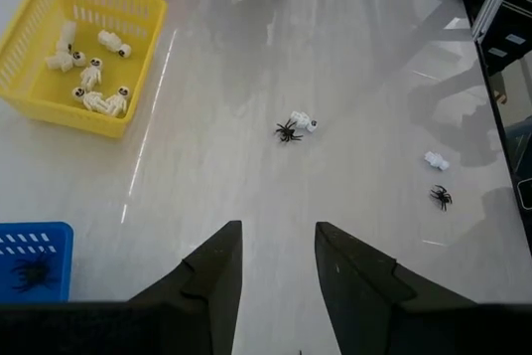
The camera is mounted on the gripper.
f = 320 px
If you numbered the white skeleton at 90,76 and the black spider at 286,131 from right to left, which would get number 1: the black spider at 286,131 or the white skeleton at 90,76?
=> the black spider
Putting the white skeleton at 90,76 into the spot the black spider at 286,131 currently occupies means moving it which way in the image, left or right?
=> right
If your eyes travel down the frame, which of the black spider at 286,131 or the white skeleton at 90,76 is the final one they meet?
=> the black spider
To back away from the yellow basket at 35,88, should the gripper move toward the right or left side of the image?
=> right
